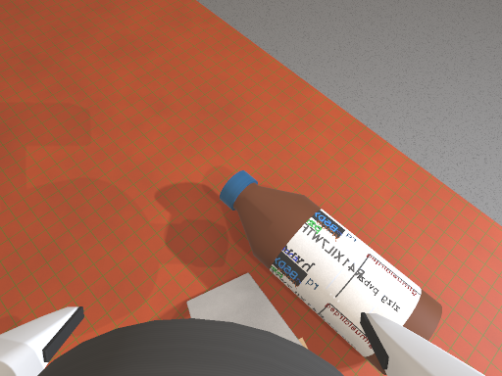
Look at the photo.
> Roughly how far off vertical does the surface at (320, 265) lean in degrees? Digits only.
64
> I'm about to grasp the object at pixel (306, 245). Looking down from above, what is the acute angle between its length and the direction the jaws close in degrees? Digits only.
42
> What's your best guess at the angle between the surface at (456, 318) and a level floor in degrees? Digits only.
0
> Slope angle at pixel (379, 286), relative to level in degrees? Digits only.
3
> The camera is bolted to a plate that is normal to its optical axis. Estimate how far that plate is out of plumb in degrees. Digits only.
62
